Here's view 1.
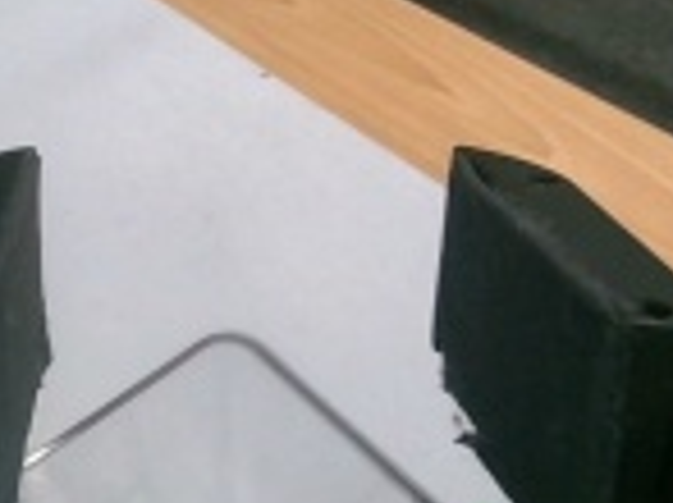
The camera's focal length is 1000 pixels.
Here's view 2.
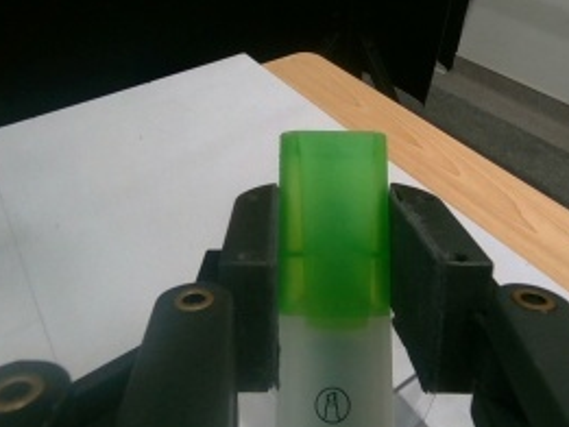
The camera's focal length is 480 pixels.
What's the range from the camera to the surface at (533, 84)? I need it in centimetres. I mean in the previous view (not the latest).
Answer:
41.6
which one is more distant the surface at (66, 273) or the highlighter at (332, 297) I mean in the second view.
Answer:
surface at (66, 273)
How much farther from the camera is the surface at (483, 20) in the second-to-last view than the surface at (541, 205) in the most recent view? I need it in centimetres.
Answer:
112.0
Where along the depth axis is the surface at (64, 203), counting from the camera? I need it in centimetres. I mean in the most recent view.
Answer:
38.6
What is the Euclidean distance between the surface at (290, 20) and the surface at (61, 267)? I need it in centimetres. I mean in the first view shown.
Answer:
18.2
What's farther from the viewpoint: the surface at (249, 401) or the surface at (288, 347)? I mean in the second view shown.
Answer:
surface at (249, 401)
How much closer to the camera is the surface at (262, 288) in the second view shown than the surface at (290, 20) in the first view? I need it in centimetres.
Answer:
37.3
